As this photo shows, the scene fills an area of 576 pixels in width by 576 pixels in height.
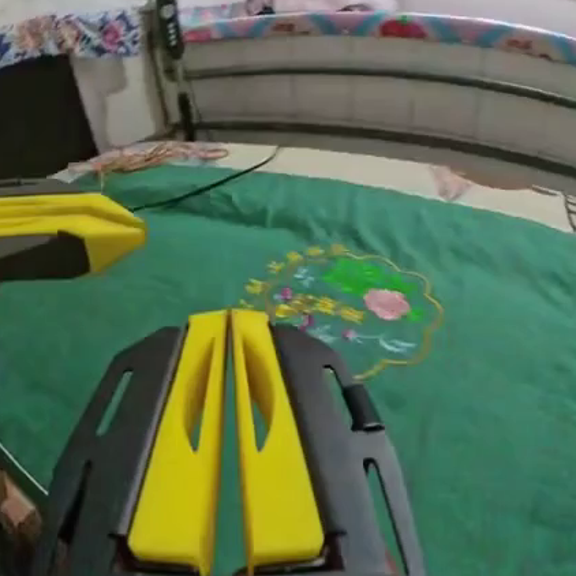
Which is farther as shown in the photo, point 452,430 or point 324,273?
point 324,273

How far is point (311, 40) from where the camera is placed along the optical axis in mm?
1308

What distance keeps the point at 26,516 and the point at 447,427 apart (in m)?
0.516

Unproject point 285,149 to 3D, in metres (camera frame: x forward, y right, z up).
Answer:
(1.093, 0.000, 0.405)

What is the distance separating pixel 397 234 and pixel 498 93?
3.029 ft

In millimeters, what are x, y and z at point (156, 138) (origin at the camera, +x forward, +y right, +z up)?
(1679, -605, 718)

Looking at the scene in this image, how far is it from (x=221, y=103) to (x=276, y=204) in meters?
1.090

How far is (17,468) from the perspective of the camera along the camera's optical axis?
360 millimetres

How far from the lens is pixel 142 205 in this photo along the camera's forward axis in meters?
0.890

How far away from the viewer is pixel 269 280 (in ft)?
2.050

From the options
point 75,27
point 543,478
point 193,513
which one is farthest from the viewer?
point 75,27

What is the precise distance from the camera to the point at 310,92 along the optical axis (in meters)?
1.447

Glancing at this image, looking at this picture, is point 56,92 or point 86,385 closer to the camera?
point 86,385

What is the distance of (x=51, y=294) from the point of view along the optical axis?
62.7 centimetres

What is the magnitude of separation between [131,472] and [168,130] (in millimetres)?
1964

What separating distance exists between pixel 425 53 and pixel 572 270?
39.09 inches

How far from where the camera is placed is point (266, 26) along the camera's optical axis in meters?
1.329

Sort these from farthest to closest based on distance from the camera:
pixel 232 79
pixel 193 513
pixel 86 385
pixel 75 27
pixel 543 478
pixel 232 79 > pixel 75 27 > pixel 86 385 > pixel 543 478 > pixel 193 513

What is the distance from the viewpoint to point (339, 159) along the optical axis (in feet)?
3.339

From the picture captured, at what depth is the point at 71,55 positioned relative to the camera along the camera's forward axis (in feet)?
3.773

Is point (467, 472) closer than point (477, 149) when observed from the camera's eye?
Yes

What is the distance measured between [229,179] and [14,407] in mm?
681

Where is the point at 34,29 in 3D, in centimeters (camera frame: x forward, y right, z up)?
(97.4, -83.0, 92.3)
